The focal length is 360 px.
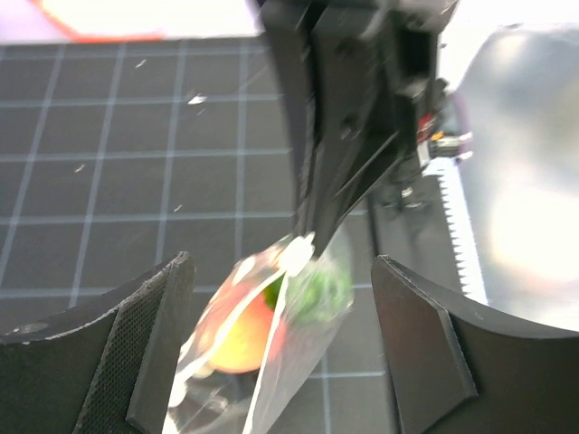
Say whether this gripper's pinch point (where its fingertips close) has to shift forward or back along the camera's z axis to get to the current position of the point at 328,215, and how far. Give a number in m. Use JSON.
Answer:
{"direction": "forward", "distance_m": 0.039}

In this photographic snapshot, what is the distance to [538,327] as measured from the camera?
0.07 metres

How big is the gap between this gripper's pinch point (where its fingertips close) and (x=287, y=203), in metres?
0.37

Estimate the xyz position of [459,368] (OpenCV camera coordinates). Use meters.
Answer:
(0.036, 0.032, 0.074)

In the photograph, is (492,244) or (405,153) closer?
(405,153)

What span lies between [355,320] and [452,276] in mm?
145

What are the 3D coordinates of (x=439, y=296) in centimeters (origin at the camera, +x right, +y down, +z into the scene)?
(4.0, 2.1, 9.6)

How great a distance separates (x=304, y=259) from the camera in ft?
0.59

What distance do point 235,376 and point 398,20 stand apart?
16.15 inches

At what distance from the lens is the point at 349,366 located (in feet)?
1.43

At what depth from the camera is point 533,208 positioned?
508 millimetres

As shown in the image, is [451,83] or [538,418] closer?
[538,418]

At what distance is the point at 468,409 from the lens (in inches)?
2.85

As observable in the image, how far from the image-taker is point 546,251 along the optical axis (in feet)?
1.59

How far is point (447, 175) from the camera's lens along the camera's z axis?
1.731ft

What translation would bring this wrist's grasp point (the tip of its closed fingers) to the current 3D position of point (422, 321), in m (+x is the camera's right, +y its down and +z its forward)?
(0.038, 0.009, -0.055)

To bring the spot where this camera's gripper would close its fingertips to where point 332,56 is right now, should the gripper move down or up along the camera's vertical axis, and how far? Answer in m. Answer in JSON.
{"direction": "up", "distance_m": 0.079}

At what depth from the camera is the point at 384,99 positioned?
160mm

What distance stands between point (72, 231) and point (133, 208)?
8.9 cm

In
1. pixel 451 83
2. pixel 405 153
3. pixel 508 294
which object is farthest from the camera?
pixel 508 294

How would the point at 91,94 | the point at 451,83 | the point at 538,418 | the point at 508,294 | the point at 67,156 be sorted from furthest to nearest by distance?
the point at 91,94 → the point at 67,156 → the point at 508,294 → the point at 451,83 → the point at 538,418

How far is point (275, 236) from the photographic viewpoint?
497 mm

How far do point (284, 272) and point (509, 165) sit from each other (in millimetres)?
502

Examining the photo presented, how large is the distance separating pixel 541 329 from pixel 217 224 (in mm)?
459

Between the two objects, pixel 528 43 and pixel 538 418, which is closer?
pixel 538 418

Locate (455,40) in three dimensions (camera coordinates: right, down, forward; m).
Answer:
(0.184, -0.199, 0.391)

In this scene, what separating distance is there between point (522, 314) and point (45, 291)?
2.055ft
